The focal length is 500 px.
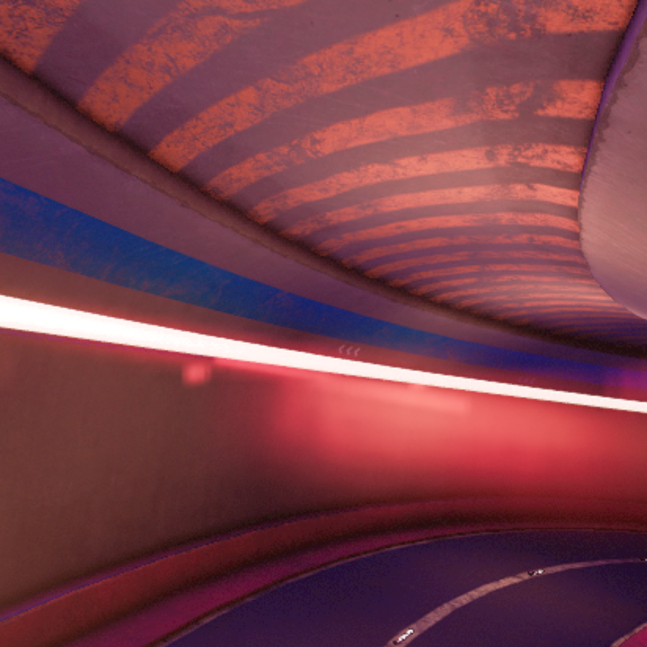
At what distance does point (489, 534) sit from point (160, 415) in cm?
2021

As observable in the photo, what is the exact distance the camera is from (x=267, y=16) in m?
6.88

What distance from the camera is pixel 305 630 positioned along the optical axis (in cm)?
1410

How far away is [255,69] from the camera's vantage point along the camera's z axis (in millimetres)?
8016

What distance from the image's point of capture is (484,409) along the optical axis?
30.2 m

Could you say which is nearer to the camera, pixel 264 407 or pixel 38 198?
pixel 38 198

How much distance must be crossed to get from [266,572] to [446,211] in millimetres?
13916

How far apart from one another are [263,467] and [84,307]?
10.0 meters

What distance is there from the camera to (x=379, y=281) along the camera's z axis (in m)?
19.9

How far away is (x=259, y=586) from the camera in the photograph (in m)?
16.4

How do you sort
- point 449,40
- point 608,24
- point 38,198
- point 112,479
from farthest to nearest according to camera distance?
point 112,479
point 38,198
point 449,40
point 608,24

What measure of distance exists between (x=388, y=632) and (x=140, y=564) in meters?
7.84

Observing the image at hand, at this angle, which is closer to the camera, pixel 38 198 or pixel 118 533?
pixel 38 198

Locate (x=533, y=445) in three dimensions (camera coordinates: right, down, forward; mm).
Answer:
(13635, 8059, 31976)

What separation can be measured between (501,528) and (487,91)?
2650 centimetres

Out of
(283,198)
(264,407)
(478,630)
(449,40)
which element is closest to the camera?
(449,40)

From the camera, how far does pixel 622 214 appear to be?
8227 millimetres

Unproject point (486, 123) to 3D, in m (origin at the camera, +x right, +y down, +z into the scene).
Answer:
(2.58, -3.12, 8.40)

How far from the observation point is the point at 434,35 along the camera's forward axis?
21.8 ft

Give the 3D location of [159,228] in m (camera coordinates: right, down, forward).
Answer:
(-3.89, -2.16, 12.23)

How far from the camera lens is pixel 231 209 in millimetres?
13084

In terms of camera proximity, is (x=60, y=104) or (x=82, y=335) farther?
(x=82, y=335)

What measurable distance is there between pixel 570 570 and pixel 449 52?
23.7m
